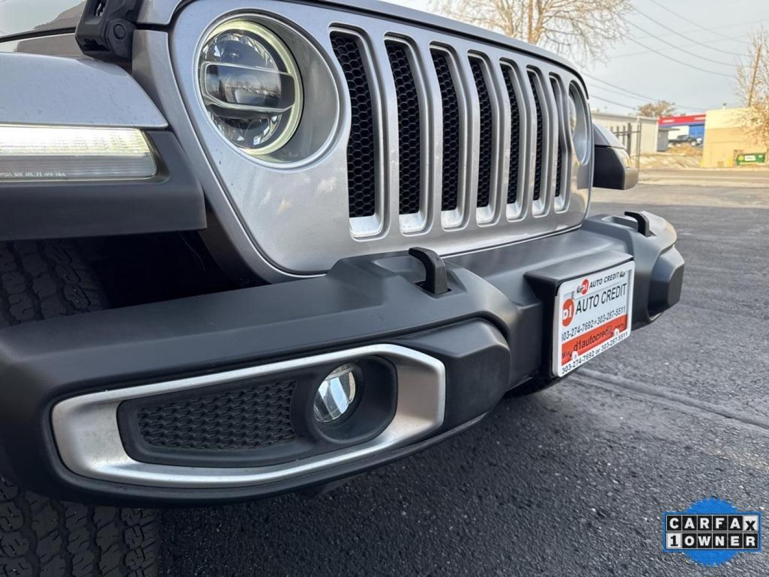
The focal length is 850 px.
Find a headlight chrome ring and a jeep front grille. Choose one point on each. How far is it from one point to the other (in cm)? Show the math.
Headlight chrome ring: at (251, 87), depth ≈ 119.6 cm
Jeep front grille: at (456, 126), depth ≈ 146.1 cm
Offset across the image ≈ 31.1 cm
Depth offset = 146.1 - 119.6 = 26.5 cm
Total distance = sqrt(offset across the image^2 + depth offset^2) = sqrt(31.1^2 + 26.5^2) = 40.9 cm
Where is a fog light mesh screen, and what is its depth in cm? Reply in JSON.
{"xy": [221, 419], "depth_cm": 105.7}
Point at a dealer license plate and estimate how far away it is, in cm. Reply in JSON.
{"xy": [591, 316], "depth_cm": 146.5}
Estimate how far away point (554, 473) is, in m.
1.722
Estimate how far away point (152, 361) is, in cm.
98.0
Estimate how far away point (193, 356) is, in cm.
99.7
